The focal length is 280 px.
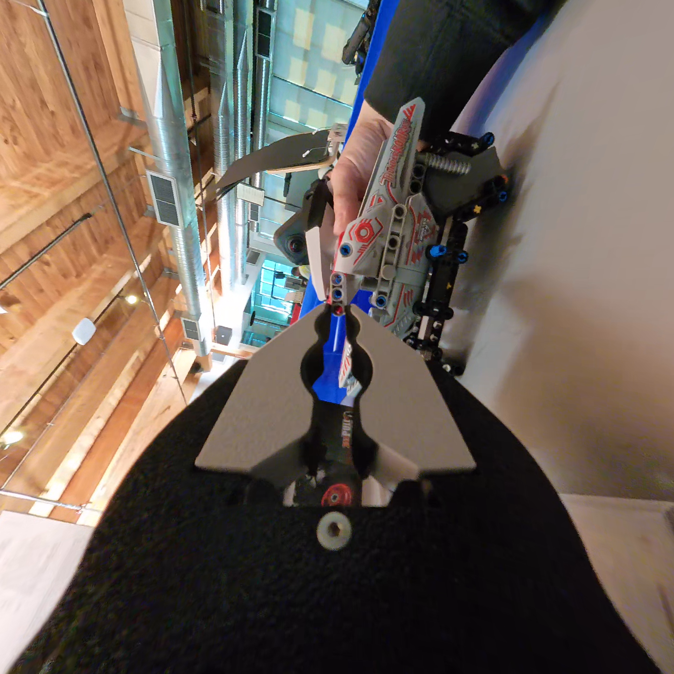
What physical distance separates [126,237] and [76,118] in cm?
118.0

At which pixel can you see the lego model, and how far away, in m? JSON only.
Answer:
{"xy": [397, 233], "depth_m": 0.151}

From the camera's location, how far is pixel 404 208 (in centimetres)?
14.8

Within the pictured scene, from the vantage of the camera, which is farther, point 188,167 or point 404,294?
point 188,167

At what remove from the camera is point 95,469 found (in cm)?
444.3

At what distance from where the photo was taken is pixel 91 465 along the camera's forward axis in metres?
4.45

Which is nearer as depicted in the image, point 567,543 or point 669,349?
point 567,543

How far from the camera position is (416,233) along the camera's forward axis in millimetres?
152

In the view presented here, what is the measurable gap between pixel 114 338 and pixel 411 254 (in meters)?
5.47

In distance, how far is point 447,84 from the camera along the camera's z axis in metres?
0.20

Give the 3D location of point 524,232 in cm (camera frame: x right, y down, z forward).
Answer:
(9.8, -5.5, 14.8)

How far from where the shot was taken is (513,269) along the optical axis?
15.0cm

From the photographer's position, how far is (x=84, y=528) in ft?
1.25

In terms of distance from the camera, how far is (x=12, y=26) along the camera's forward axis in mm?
2122

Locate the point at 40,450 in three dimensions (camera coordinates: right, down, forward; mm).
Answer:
(-3539, 1358, 3371)

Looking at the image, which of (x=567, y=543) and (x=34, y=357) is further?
(x=34, y=357)

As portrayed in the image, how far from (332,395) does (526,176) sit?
1.181 feet

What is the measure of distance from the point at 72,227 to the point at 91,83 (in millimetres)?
1457
